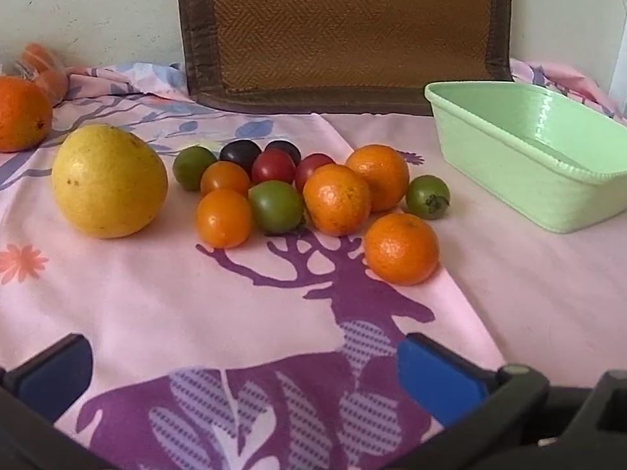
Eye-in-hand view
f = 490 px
The wider of the yellow citrus fruit at 109,184 and the large orange at 337,199 in real life is the yellow citrus fruit.
Vertical direction of the pink floral cloth at 258,358 from the light green basket at 551,175 in the frame: down
For the large orange at 337,199 to get to the yellow citrus fruit at 109,184, it must be dragged across the image to the left.
